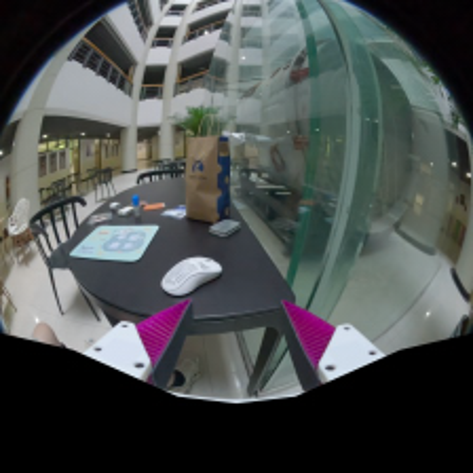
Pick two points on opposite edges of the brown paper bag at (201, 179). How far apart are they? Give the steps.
Physical span ≈ 14.2 cm
Opposite edges: (186, 179), (229, 179)
Span in pixels = 229 - 186 = 43 px
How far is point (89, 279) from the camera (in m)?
0.301
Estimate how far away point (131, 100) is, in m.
5.160
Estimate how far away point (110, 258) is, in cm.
38.3
